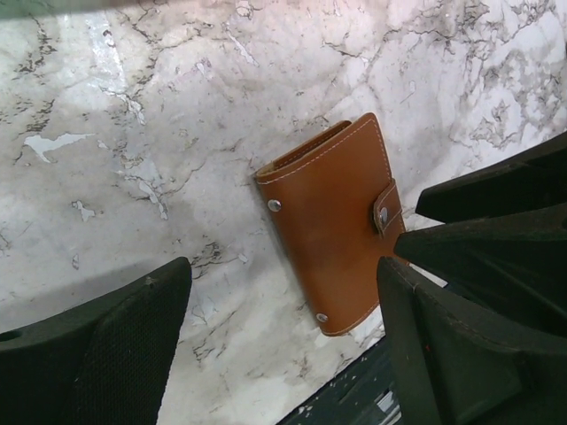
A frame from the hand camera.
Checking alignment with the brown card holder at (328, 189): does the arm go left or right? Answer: Right
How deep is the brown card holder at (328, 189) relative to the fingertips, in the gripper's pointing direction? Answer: 5.0 cm
